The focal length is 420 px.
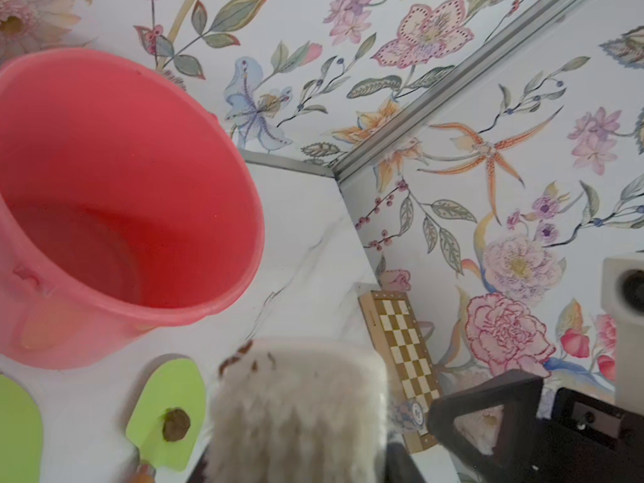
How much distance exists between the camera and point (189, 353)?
18.19 inches

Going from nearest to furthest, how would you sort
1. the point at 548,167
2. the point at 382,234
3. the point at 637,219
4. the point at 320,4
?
the point at 320,4, the point at 637,219, the point at 548,167, the point at 382,234

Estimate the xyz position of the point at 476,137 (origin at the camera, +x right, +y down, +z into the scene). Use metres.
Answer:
(0.284, -0.182, 0.796)

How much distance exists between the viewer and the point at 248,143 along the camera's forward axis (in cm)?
73.3

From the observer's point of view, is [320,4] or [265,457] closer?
[265,457]

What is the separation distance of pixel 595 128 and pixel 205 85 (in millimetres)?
605

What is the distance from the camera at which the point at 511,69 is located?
75.8 cm

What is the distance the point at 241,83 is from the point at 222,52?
0.071 m

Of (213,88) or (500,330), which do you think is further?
(500,330)

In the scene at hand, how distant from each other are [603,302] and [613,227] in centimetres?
54.9

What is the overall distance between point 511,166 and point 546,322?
0.834 ft

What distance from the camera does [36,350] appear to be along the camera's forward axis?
324mm

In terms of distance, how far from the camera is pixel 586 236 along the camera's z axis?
693 millimetres

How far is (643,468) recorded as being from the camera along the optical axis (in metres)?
0.202

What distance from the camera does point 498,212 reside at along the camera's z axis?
772mm

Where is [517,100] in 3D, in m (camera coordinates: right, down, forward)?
(0.340, -0.233, 0.752)

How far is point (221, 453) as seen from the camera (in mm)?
77

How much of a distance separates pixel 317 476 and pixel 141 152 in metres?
0.376

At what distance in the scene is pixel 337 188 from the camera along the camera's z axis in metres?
0.875

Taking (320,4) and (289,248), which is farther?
(289,248)

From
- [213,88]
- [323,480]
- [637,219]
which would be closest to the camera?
[323,480]

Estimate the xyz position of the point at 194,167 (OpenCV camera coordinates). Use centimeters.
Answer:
(-12.0, -6.5, 39.0)

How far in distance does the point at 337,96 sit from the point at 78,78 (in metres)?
0.487
